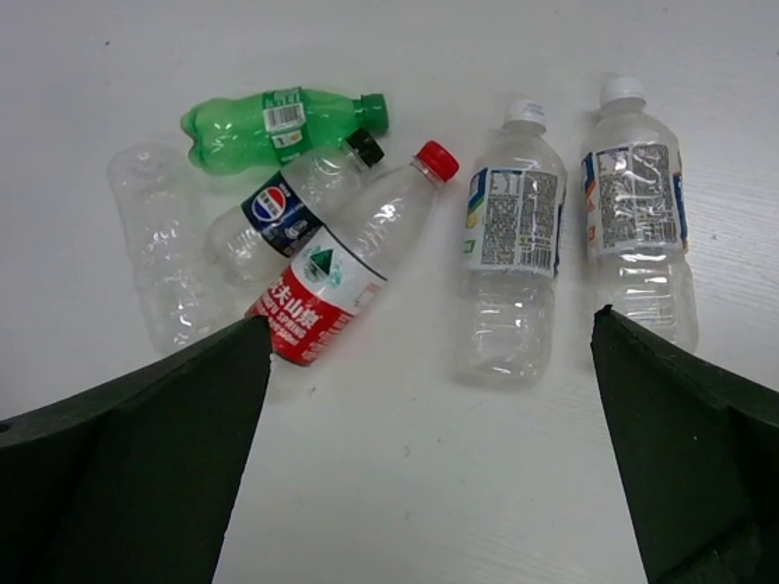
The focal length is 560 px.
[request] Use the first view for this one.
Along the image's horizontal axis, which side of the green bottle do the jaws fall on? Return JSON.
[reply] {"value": "right"}
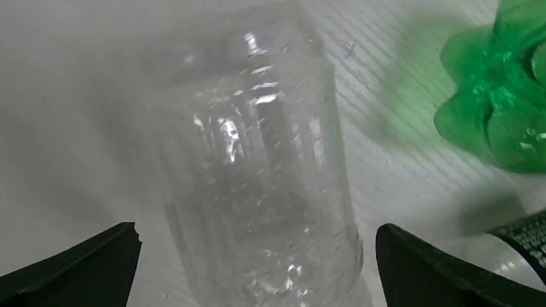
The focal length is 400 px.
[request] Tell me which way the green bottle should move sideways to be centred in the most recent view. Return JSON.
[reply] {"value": "left"}
